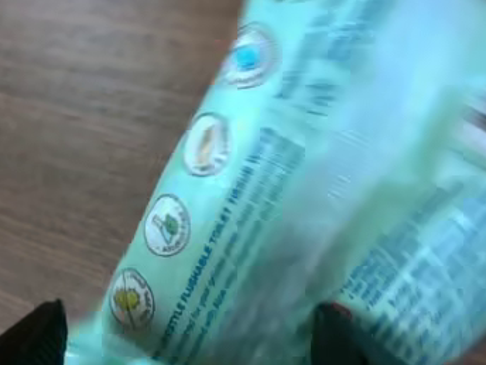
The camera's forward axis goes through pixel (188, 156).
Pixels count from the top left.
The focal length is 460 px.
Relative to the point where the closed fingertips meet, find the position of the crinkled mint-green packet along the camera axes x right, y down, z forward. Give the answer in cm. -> (4.4, -3.7, -0.5)
